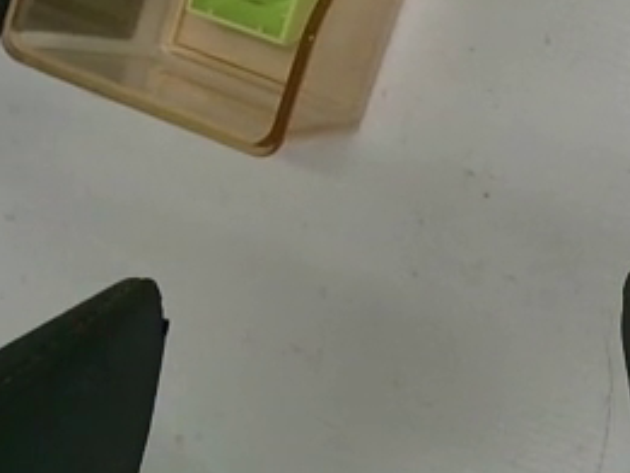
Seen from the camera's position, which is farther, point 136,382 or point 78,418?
point 136,382

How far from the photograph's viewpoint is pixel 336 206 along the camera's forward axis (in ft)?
0.935

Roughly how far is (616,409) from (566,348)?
2.1cm

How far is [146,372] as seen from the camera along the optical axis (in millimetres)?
146

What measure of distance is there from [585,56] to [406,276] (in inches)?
3.19

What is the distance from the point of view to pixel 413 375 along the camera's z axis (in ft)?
0.924

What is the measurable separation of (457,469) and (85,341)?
0.596ft

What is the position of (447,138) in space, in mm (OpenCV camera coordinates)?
(38, -28, 270)

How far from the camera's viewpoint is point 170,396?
1.028ft

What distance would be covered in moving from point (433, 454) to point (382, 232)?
0.219 feet

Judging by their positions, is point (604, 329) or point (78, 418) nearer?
point (78, 418)

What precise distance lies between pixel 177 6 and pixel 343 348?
11.7 cm

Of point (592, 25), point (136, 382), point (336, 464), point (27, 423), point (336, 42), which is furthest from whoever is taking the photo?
point (336, 464)

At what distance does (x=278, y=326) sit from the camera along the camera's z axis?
29.6cm

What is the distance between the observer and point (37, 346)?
4.61 inches

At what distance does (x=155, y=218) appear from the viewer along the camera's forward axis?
1.010ft

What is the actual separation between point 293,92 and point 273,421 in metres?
0.122

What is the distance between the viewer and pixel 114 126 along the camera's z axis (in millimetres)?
310

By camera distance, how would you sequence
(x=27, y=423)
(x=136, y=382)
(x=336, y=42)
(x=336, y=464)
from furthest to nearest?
(x=336, y=464) > (x=336, y=42) > (x=136, y=382) > (x=27, y=423)

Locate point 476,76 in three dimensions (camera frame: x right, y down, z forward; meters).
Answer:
(0.046, -0.045, 0.265)

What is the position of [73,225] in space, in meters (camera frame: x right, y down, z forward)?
(-0.077, -0.004, 0.320)

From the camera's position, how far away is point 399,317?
28.2cm
